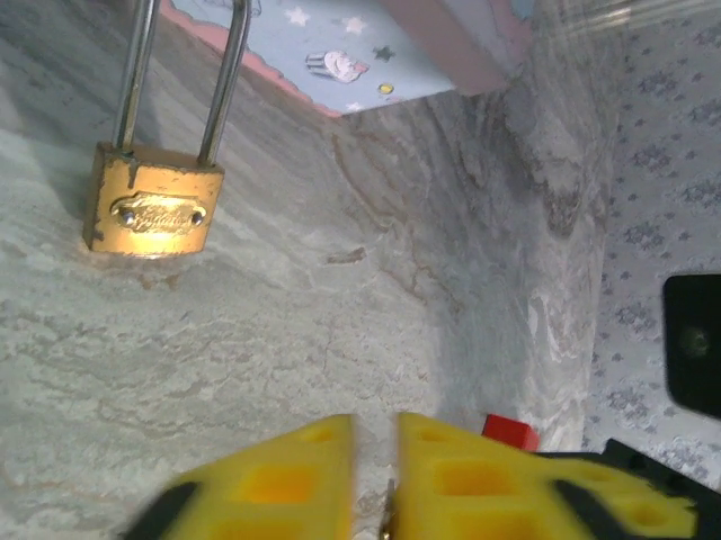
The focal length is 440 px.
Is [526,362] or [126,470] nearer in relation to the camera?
[126,470]

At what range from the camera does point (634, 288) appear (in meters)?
0.598

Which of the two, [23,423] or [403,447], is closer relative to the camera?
[403,447]

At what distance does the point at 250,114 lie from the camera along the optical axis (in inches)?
5.84

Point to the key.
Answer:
[386, 522]

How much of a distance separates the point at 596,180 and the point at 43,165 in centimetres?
53.3

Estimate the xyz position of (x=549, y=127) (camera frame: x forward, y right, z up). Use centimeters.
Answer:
(37.6, 15.7, 12.3)

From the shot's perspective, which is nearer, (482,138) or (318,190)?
(318,190)

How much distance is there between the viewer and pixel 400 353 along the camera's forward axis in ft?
0.735

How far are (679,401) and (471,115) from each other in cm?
19.3

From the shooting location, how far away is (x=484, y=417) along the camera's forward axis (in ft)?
1.009

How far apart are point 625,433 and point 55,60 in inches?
26.65

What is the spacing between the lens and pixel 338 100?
0.160 m

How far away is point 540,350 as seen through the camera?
0.389m

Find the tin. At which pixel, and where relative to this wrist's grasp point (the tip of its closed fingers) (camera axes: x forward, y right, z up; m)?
(372, 45), offset (0.031, 0.000, 0.098)

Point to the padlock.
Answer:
(150, 214)

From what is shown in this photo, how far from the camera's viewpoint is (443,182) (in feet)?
0.809

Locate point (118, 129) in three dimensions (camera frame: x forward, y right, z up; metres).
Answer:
(0.098, -0.055, 0.032)

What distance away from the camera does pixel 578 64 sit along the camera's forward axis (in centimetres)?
43.3

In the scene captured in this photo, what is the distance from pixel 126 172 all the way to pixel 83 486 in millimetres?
83
